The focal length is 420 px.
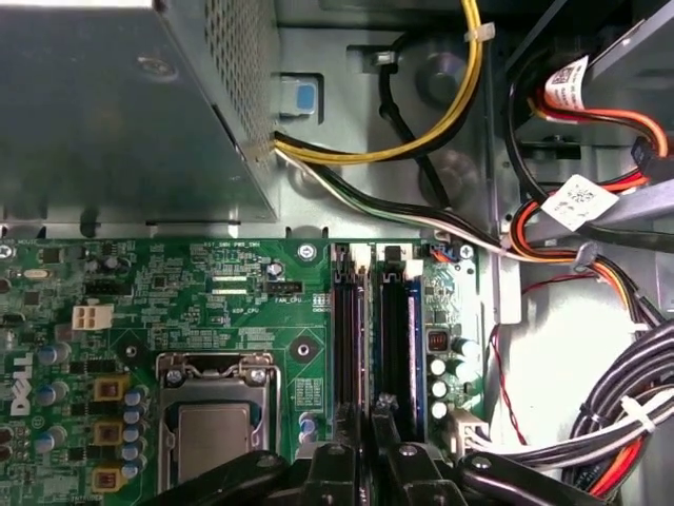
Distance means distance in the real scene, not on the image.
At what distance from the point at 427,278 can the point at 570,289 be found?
7.9cm

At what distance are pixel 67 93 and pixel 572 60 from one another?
14.8 centimetres

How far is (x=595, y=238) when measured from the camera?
131mm

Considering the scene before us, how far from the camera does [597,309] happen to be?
0.21 meters

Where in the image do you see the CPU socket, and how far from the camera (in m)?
(215, 431), 0.175 m

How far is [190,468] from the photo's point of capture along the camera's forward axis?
0.569 feet

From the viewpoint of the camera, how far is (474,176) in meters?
0.20

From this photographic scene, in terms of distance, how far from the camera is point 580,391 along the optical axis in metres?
0.20

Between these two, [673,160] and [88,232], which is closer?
[673,160]

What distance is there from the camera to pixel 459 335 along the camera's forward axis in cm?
18.6

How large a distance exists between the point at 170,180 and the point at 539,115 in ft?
0.44

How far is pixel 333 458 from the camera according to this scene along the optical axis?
0.320 ft

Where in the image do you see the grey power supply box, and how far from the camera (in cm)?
(116, 116), 7.8 cm

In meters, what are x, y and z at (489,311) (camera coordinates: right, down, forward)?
(0.073, 0.025, 0.199)

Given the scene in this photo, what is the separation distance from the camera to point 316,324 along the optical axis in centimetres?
18.7

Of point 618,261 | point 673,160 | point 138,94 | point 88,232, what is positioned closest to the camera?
point 138,94

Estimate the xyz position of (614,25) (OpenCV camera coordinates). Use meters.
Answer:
(0.087, -0.073, 0.129)

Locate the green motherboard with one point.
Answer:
(189,286)

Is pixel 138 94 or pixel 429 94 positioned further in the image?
pixel 429 94

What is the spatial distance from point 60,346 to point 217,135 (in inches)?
5.75
